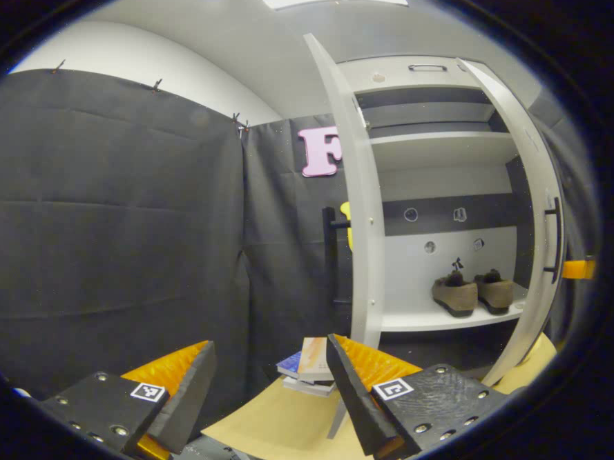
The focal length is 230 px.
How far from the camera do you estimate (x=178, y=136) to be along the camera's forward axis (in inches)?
31.02

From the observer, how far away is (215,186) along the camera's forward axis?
38.47 inches

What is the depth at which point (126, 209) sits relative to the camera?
55.9cm

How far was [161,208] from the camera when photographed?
2.286 ft

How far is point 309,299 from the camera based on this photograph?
40.50 inches

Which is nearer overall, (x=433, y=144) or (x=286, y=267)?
(x=433, y=144)

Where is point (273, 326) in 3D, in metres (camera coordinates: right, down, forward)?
(-0.154, 0.565, 1.024)

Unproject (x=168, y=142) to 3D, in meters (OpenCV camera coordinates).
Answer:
(-0.572, -0.438, 0.739)

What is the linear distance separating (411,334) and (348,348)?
697mm

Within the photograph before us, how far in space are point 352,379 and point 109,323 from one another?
76.9cm

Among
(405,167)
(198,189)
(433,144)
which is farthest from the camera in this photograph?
(198,189)

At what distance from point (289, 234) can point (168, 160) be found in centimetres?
68.5

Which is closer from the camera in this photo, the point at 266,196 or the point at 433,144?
the point at 433,144

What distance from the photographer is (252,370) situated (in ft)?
3.219

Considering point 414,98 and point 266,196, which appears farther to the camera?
point 266,196

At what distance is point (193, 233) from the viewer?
0.825 metres

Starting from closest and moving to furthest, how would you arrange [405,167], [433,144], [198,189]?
[433,144] < [405,167] < [198,189]

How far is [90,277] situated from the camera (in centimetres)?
40.8

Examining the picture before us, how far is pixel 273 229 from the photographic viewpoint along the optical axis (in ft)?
3.574

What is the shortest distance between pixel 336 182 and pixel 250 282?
2.383 feet

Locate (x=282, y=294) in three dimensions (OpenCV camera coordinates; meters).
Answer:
(-0.111, 0.365, 1.044)

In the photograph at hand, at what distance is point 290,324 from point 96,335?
0.877m

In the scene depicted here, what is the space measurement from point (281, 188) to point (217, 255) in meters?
0.500
